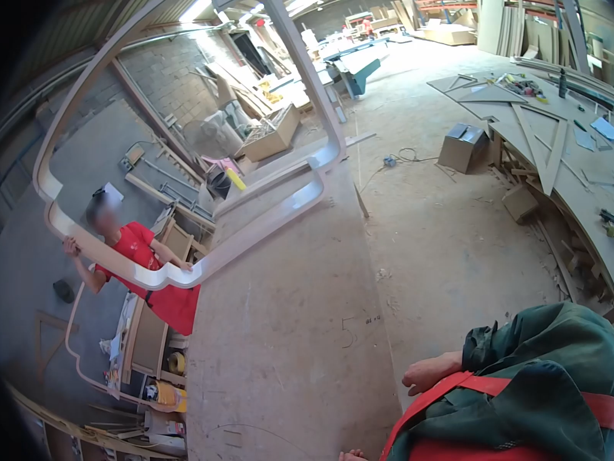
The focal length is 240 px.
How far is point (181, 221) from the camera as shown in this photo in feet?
9.181

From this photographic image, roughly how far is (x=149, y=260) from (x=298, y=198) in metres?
1.057

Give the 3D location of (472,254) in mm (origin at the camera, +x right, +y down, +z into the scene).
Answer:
(1157, 165, 1366)

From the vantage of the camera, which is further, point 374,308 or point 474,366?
point 374,308

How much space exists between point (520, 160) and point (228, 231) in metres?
2.412

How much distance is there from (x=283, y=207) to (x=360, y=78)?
3.919m

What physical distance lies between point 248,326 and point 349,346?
0.459 meters

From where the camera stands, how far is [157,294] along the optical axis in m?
1.305

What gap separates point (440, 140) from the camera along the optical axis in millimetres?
2211

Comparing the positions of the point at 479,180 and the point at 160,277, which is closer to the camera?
the point at 160,277

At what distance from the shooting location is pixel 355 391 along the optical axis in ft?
1.926

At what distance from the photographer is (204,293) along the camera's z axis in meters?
1.229

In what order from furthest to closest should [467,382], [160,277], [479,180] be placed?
[479,180] → [160,277] → [467,382]

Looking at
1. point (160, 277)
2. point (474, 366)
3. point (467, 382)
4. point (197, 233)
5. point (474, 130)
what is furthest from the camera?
point (197, 233)

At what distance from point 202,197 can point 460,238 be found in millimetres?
3406

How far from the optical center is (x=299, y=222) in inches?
46.64

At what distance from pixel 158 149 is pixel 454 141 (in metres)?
3.884

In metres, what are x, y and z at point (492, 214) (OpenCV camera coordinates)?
(1.462, -0.144, 1.450)

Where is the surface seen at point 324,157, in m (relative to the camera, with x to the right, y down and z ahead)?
(0.078, -0.351, 1.093)

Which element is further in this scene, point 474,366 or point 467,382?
point 474,366

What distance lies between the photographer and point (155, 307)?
4.354 ft

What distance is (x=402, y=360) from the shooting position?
4.020 feet

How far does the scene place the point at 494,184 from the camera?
159.7cm
